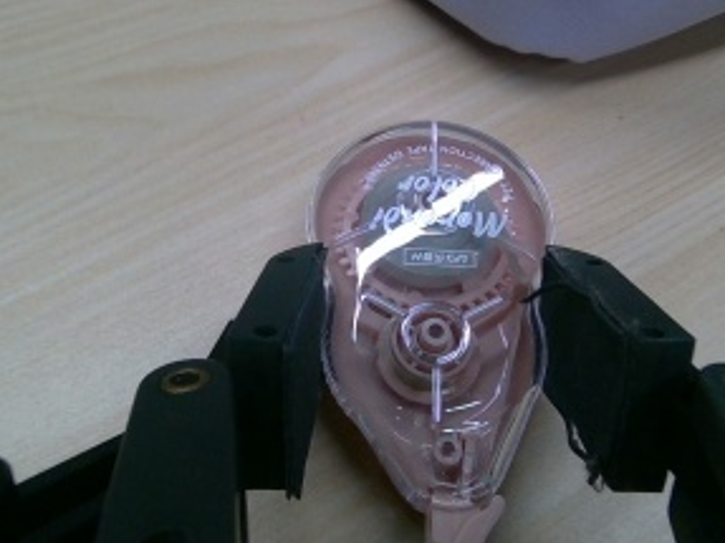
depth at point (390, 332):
0.09 m.
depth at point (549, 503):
0.10 m.
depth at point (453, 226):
0.10 m.
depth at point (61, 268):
0.13 m.
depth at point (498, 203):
0.10 m.
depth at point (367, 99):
0.15 m.
